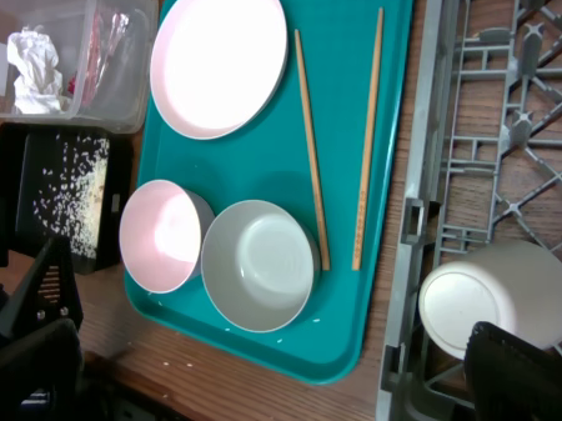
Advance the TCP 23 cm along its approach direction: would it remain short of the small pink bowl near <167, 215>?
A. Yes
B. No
A.
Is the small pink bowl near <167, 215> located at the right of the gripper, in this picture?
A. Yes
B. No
B.
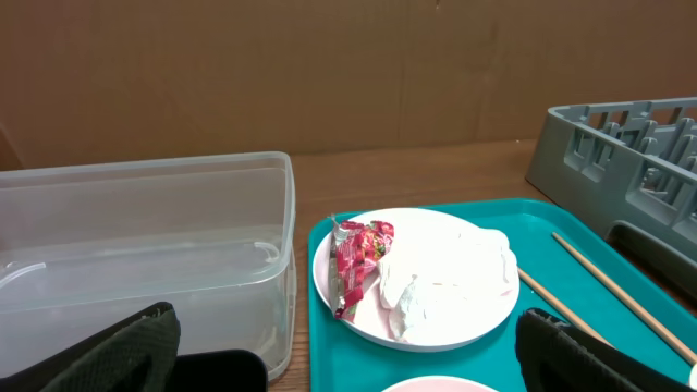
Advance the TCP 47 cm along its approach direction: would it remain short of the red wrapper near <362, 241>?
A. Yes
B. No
B.
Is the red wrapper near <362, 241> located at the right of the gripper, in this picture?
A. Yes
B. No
A.
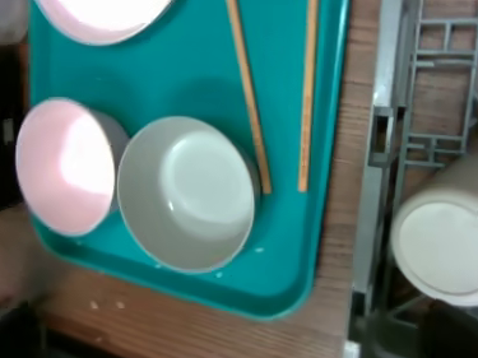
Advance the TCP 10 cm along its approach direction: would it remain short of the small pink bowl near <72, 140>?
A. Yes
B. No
A.
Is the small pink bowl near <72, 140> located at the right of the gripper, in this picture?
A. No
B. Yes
A.
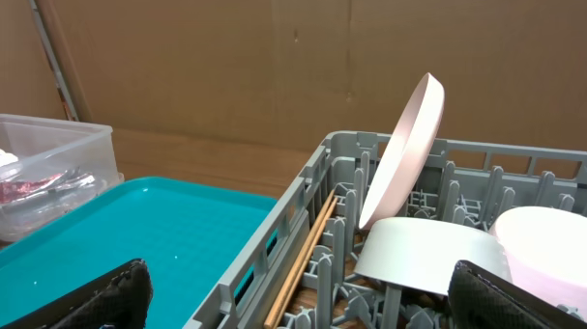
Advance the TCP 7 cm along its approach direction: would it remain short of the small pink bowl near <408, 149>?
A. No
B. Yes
B.
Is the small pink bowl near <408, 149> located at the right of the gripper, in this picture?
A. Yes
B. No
A.
